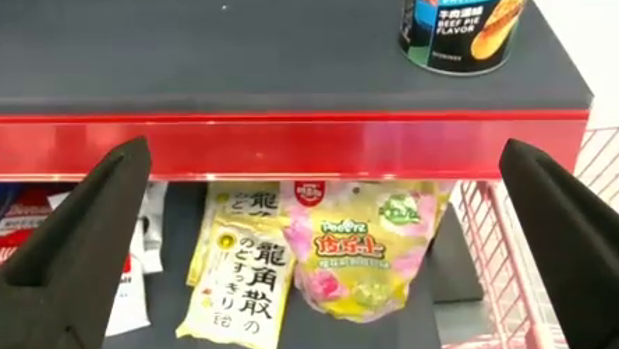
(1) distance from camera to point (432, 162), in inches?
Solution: 10.2 inches
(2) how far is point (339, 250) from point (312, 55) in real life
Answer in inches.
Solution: 11.8 inches
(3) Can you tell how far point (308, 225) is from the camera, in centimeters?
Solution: 52.0 centimeters
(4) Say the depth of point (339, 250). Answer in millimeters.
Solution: 528 millimeters
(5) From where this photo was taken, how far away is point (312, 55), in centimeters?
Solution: 27.6 centimeters
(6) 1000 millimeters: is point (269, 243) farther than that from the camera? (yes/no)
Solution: No
